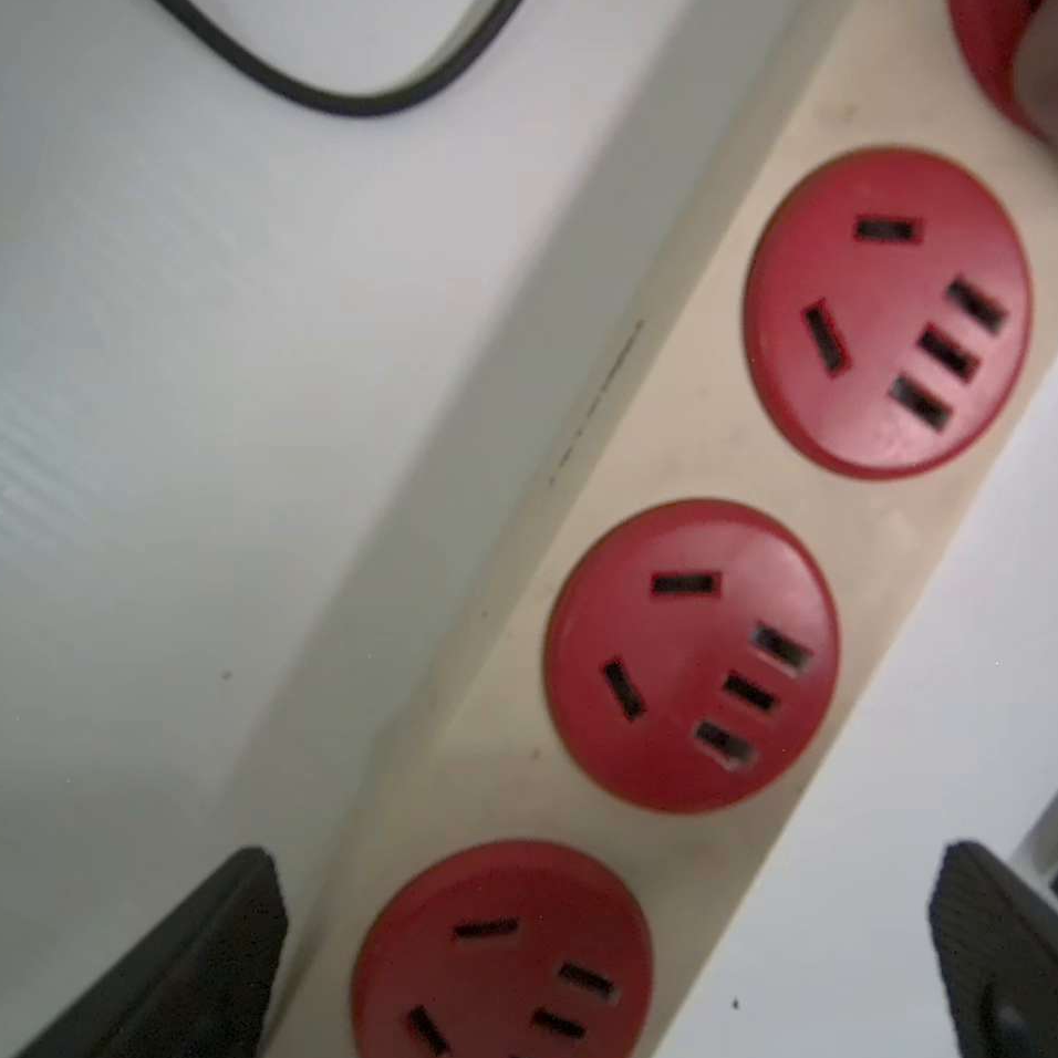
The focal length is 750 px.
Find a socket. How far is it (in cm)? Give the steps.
Pixel: (693, 626)
Opposite edges: (691, 500), (691, 812)
Size in pixels = 812 − 500 = 312 px
Physical size ≈ 3.5 cm
Distance = focal length × physical size / size in pixels = 750 × 3.5 / 312 = 8.4 cm
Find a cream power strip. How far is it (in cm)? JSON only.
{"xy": [546, 865], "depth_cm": 8.6}
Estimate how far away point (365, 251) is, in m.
0.101
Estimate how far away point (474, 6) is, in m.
0.100
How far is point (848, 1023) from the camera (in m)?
0.135
